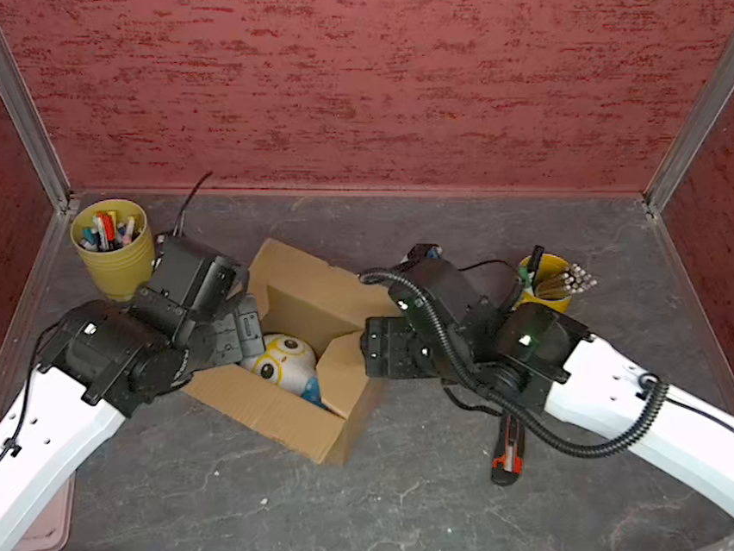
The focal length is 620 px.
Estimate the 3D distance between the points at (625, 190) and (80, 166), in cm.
108.8
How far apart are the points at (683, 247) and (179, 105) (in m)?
0.98
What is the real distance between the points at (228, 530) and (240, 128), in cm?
67.7
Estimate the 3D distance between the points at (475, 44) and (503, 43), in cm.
4.5
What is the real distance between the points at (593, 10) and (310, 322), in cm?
64.8
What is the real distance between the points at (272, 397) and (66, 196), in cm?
71.6
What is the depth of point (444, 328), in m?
0.55
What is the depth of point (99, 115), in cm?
112.7
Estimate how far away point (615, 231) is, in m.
1.18
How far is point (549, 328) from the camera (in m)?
0.53
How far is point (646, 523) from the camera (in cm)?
85.2
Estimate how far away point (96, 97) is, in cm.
109.2
